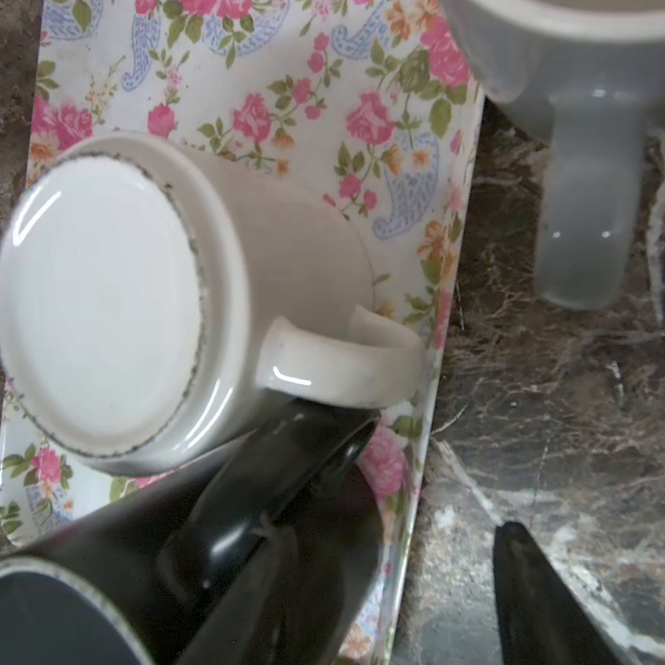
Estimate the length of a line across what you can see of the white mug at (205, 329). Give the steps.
Real span ≈ 7.1 cm
Edges: (149, 135), (236, 434)
Apparent span = √((236 - 149)² + (434 - 135)²) = 311 px
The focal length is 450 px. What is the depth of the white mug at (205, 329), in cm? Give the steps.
Distance from the camera = focal length · real span / apparent span = 450 · 7.1 / 311 = 10.3 cm
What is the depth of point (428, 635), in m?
0.172
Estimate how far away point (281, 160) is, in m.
0.187
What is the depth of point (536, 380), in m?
0.158
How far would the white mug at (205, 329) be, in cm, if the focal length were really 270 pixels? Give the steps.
Distance from the camera = focal length · real span / apparent span = 270 · 7.1 / 311 = 6.2 cm
